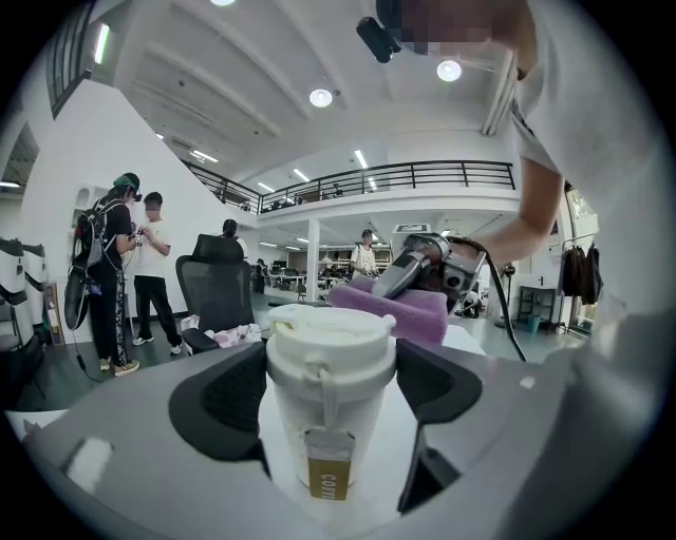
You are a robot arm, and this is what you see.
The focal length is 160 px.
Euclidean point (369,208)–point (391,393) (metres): 3.8
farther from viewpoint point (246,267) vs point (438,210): point (438,210)
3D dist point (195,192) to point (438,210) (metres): 4.9
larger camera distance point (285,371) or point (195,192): point (195,192)
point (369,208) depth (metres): 3.6
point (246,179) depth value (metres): 6.1
